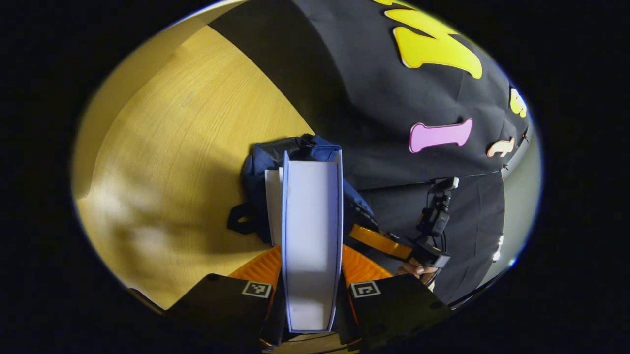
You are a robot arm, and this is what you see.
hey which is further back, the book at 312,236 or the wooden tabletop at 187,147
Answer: The wooden tabletop.
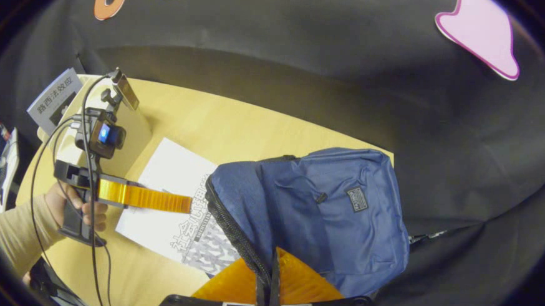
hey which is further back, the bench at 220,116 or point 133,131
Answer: The bench at 220,116.
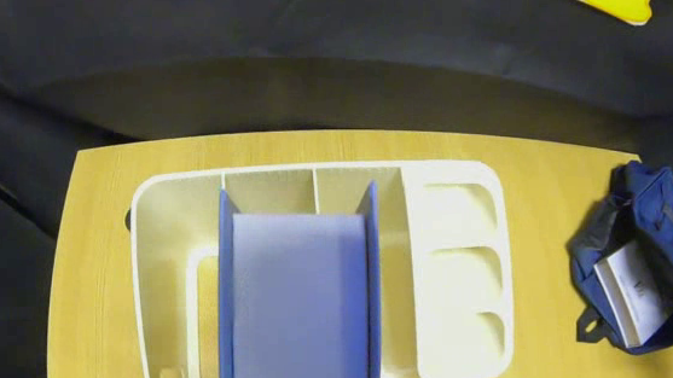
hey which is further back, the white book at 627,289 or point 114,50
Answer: The white book at 627,289.
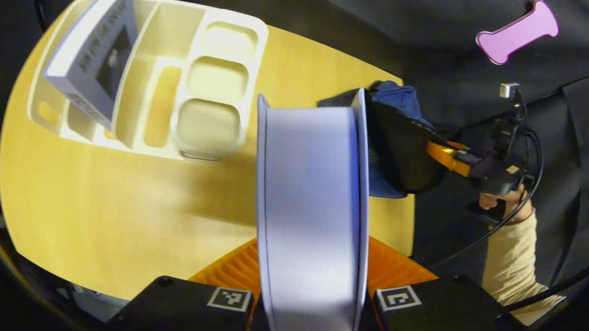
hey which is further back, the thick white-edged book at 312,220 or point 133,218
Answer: Point 133,218.
